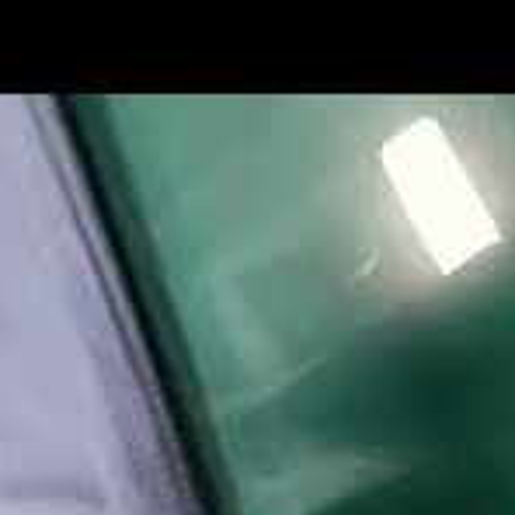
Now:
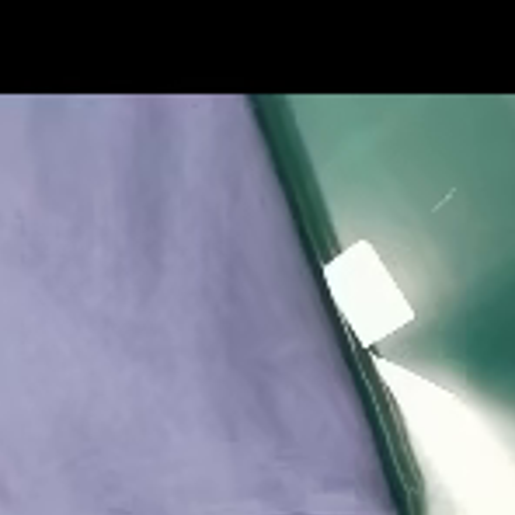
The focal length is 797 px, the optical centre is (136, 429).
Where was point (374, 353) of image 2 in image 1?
moved
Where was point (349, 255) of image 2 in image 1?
moved
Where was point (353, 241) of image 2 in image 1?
moved
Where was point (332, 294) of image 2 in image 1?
moved
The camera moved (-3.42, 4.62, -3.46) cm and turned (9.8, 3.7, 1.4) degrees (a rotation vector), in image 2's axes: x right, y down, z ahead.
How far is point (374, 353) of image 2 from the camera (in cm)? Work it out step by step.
Same point in image 1: it moved, so can't triangulate
Depth: about 19.8 cm
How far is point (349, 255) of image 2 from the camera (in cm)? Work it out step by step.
Same point in image 1: it moved, so can't triangulate
Depth: about 19.2 cm
